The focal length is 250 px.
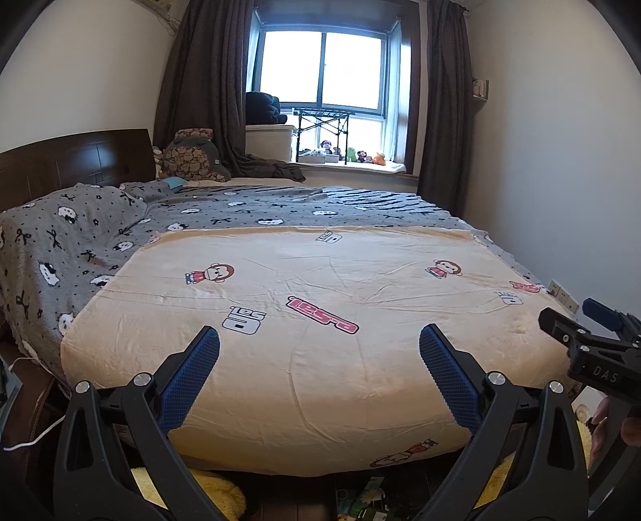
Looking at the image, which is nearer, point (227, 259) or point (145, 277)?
point (145, 277)

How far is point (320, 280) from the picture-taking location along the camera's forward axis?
1.751 ft

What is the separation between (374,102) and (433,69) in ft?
3.112

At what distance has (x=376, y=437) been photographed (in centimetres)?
27.0

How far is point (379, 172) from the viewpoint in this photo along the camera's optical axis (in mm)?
1879

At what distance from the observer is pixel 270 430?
0.256 meters

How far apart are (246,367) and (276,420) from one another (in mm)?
87

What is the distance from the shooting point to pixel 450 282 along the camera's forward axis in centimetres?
54.5

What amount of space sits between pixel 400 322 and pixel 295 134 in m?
1.888

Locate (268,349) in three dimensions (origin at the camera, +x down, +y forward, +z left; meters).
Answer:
(0.136, 0.345, 0.079)

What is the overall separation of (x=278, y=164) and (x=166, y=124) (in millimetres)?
1029

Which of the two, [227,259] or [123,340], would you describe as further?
[227,259]

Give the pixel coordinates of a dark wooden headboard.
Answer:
(72,164)

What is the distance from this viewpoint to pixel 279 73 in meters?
2.037

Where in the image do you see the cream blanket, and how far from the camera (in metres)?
[321, 321], 0.411 metres

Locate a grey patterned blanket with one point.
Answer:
[80,241]

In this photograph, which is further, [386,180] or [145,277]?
[386,180]

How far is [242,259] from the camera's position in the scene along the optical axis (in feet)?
2.000

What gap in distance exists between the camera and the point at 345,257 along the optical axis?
63.9cm

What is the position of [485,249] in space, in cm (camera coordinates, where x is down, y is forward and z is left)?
(-3.2, 73.2, -58.1)
